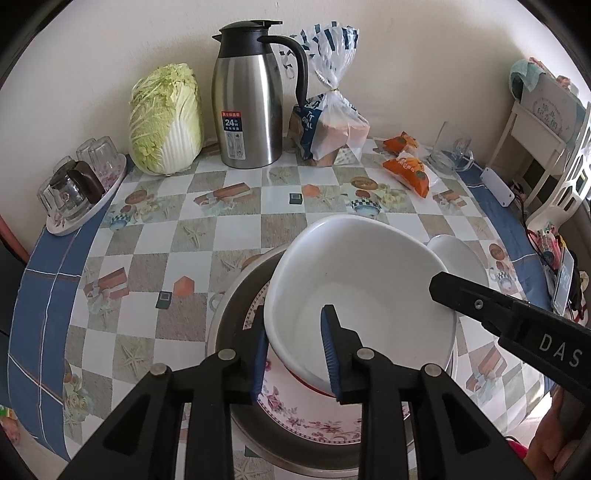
**What's the camera depth reading for the desk at pixel (x=155, y=259)?
(A) 234 centimetres (B) 115 centimetres (C) 28 centimetres (D) 57 centimetres**
(C) 28 centimetres

**In the actual world, the white bowl at pixel (x=355, y=281) is how far from the steel thermos jug at pixel (x=251, y=100)?
(A) 32 centimetres (B) 47 centimetres (C) 70 centimetres**
(A) 32 centimetres

**the depth at the steel thermos jug at pixel (x=251, y=100)?
(A) 42 centimetres (B) 60 centimetres (C) 30 centimetres (D) 85 centimetres**
(C) 30 centimetres

**From the camera, how far is the white bowl at pixel (x=355, y=281)?
(A) 16 centimetres (B) 8 centimetres**
(A) 16 centimetres

**What margin of depth does the spot at pixel (x=127, y=343) have over the spot at pixel (x=278, y=319)?
(A) 21 centimetres (B) 10 centimetres**
(B) 10 centimetres

**Checking: how far is the napa cabbage at pixel (x=166, y=118) from my camera right now?
(A) 10 centimetres (B) 27 centimetres (C) 6 centimetres (D) 16 centimetres**
(B) 27 centimetres

**Which is at less depth: the spot at pixel (x=378, y=302) or the spot at pixel (x=180, y=256)?
(A) the spot at pixel (x=378, y=302) (B) the spot at pixel (x=180, y=256)**
(A) the spot at pixel (x=378, y=302)

